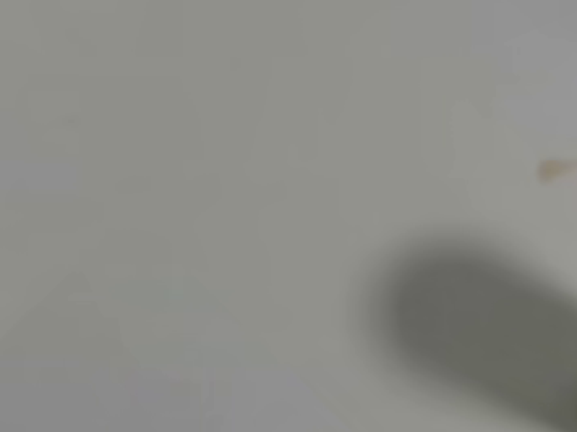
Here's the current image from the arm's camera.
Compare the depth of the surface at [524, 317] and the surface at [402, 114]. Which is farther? the surface at [402, 114]
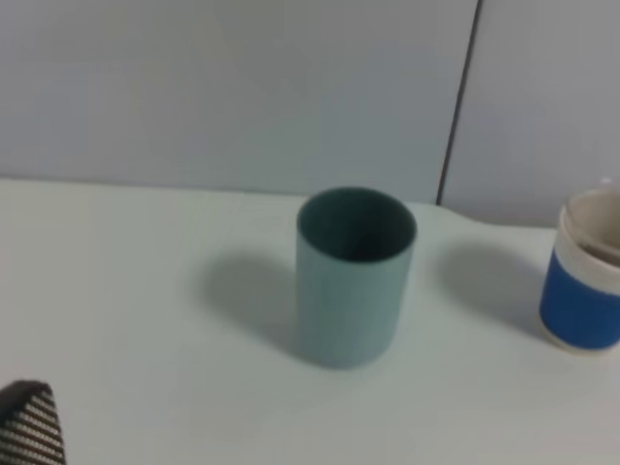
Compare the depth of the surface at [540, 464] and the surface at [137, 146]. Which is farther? the surface at [137, 146]
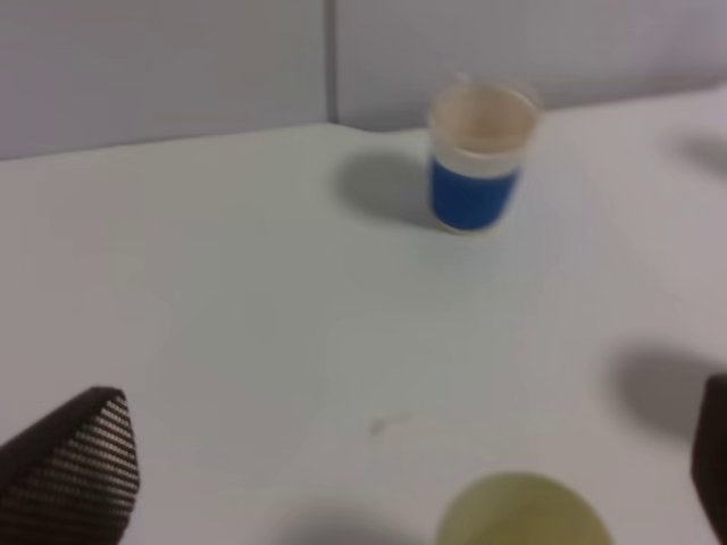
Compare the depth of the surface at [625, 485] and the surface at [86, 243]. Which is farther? the surface at [86, 243]
